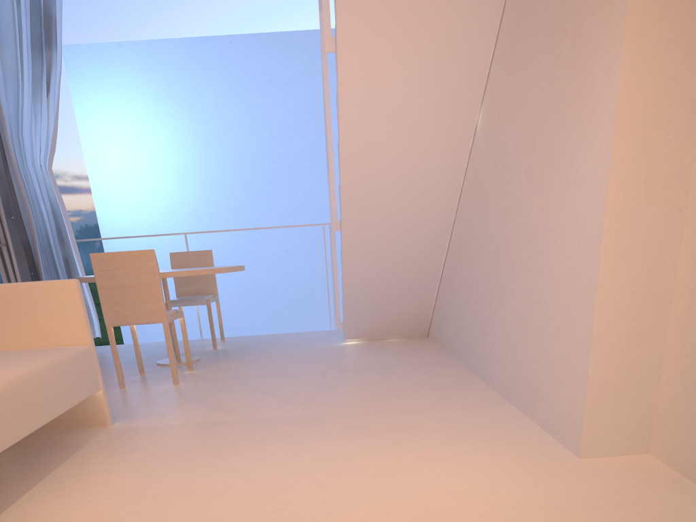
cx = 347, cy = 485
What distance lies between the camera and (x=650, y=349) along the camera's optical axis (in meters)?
0.93

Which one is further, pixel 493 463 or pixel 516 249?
pixel 516 249

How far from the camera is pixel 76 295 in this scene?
128 cm

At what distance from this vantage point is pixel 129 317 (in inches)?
68.3

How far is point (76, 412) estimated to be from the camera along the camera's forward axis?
4.53 feet

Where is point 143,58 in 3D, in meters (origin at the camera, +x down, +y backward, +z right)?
(-5.59, -7.31, -2.67)

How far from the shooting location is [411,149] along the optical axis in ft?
5.03

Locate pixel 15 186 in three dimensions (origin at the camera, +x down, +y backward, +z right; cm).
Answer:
(-130, -242, -144)

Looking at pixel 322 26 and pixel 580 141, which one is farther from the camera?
pixel 322 26

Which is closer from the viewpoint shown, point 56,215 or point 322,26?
point 322,26

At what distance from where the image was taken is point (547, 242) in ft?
3.53

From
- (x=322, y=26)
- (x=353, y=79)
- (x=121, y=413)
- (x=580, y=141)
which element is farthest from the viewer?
(x=322, y=26)

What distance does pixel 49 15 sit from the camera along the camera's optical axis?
220 cm

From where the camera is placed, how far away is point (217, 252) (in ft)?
27.1

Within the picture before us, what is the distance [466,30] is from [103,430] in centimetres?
124

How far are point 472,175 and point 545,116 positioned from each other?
544 mm

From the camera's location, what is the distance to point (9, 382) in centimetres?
98

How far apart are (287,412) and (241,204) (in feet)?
25.5

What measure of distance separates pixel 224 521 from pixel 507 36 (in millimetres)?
1210

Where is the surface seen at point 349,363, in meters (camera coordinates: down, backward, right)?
(-0.43, -1.97, 0.00)

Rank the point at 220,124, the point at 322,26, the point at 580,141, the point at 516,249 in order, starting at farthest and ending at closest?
the point at 220,124, the point at 322,26, the point at 516,249, the point at 580,141

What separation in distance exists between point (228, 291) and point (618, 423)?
27.3 feet

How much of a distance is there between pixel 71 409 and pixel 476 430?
0.97m
